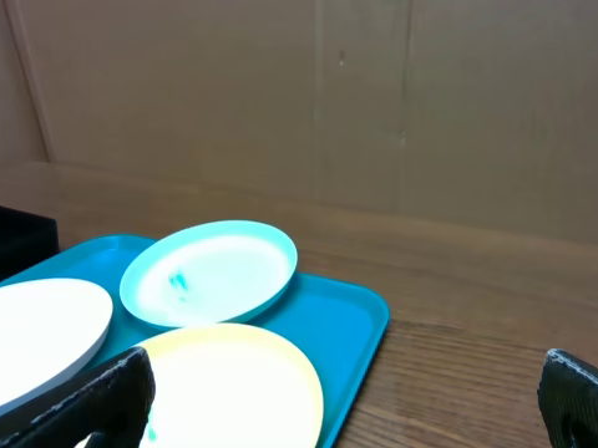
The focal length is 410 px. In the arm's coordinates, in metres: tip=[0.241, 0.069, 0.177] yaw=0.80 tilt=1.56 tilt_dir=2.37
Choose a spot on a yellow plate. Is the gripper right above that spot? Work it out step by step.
Yellow plate: pixel (242, 381)
Going straight down, the gripper lands: below the picture
Offset right in the picture ≈ -0.082 m
Offset up in the picture ≈ 0.170 m
Picture right, in the arm's axes = (cos(yaw), sin(yaw)) = (cos(0.80), sin(0.80)) = (0.697, 0.717)
Picture up, in the arm's axes = (-sin(yaw), cos(yaw)) = (-0.717, 0.697)
Move = offset right · picture right + offset up · picture up = -0.082 · (0.697, 0.717) + 0.170 · (-0.717, 0.697) = (-0.179, 0.060) m
New position = tip + move = (0.241, 0.069) + (-0.179, 0.060) = (0.062, 0.129) m
Length of the move = √((-0.179)² + 0.060²) = 0.189 m
Lined up (within 0.02 m)? 0.189 ≥ 0.02, so no
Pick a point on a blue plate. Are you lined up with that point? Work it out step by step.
Blue plate: pixel (209, 269)
Going straight down, the gripper lands: below the picture
Offset right in the picture ≈ -0.157 m
Offset up in the picture ≈ 0.330 m
Picture right, in the arm's axes = (cos(yaw), sin(yaw)) = (cos(0.80), sin(0.80)) = (0.697, 0.717)
Picture up, in the arm's axes = (-sin(yaw), cos(yaw)) = (-0.717, 0.697)
Move = offset right · picture right + offset up · picture up = -0.157 · (0.697, 0.717) + 0.330 · (-0.717, 0.697) = (-0.346, 0.117) m
New position = tip + move = (0.241, 0.069) + (-0.346, 0.117) = (-0.105, 0.186) m
Length of the move = √((-0.346)² + 0.117²) = 0.365 m
Lined up (within 0.02 m)? 0.365 ≥ 0.02, so no
